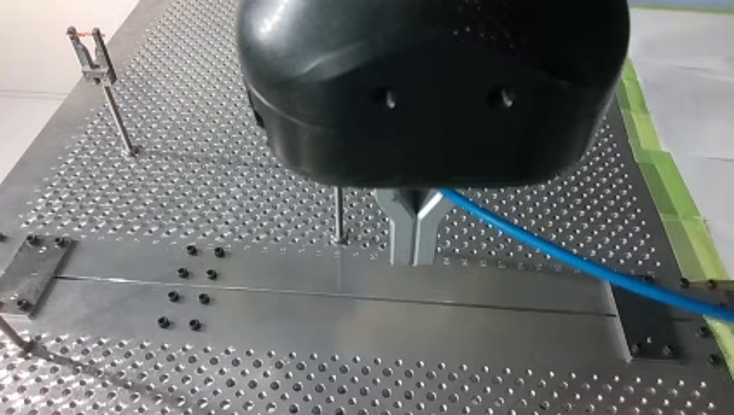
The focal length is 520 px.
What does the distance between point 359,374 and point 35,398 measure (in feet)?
0.931

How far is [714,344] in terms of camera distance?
1.695 ft

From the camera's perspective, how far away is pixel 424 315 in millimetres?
527

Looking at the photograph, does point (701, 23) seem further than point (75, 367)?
Yes

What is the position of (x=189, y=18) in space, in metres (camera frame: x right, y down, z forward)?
(-0.316, -0.355, 0.911)

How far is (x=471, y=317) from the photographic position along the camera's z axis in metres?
0.526

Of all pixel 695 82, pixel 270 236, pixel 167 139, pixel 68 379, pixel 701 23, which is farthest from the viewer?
pixel 701 23

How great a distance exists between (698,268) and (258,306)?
481mm

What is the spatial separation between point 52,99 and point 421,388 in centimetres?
67.6

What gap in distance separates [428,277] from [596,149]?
32.0 centimetres

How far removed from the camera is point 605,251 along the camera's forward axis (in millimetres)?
587

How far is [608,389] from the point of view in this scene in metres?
0.482

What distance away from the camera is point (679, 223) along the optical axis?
24.78 inches

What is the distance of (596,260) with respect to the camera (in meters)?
0.577

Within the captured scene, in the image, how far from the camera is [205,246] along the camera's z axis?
0.578 meters

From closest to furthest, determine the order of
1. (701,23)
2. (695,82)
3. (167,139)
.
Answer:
1. (167,139)
2. (695,82)
3. (701,23)

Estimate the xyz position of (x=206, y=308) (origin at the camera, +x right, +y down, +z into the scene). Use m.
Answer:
(-0.166, 0.085, 0.526)

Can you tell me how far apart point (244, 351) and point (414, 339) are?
161 mm

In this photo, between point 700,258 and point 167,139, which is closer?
point 700,258

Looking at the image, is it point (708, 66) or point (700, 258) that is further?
point (708, 66)

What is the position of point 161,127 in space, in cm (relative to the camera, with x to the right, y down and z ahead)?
(-28.5, -13.1, 71.3)

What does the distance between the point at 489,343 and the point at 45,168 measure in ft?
1.858

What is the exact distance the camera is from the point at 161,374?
0.478 m
